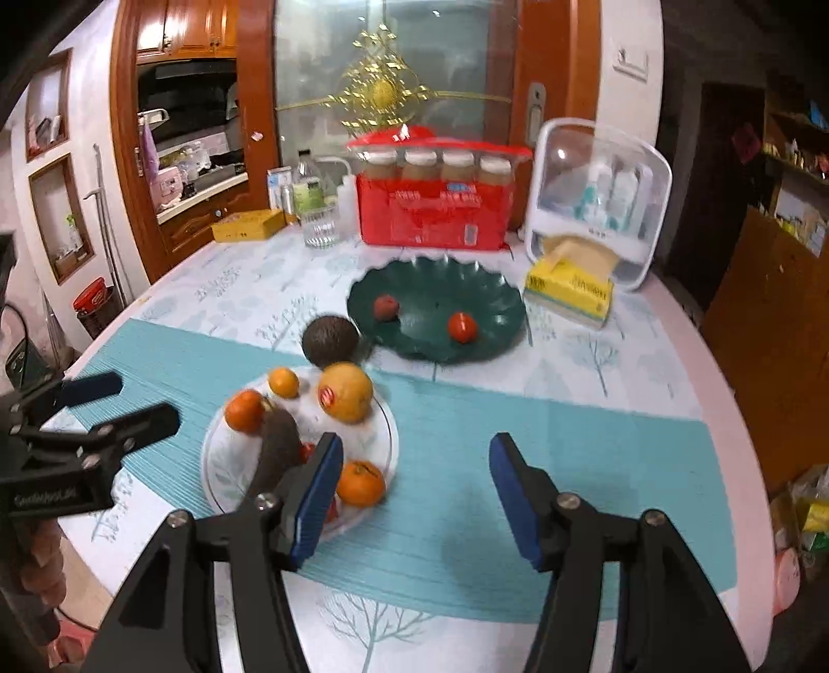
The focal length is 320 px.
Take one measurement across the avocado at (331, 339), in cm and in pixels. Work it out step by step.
Actual size: about 6.5 cm
Opposite edges: (302, 346), (359, 333)
Size in pixels = sqrt((359 - 302)^2 + (346 - 333)^2) = 58 px
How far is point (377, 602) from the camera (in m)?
0.18
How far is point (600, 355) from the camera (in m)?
0.38
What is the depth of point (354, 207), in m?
0.63
